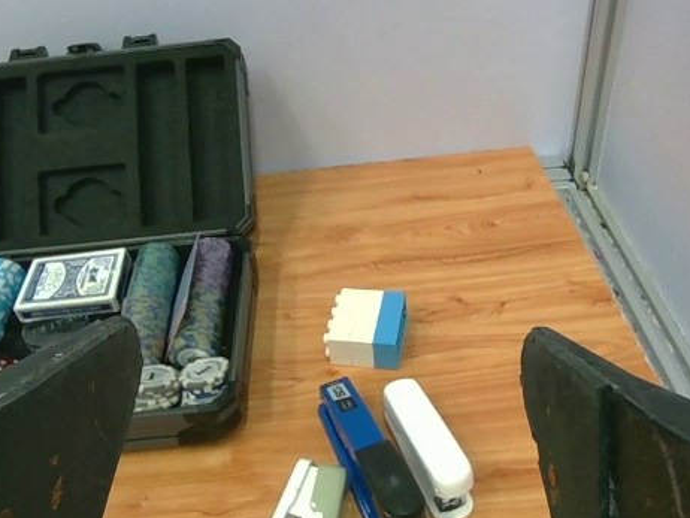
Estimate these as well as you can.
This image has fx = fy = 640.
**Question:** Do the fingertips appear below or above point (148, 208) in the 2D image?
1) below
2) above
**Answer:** 1) below

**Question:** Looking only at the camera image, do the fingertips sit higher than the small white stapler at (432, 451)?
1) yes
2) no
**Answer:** 1) yes

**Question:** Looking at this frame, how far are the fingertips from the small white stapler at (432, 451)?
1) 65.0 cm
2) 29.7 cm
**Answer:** 2) 29.7 cm

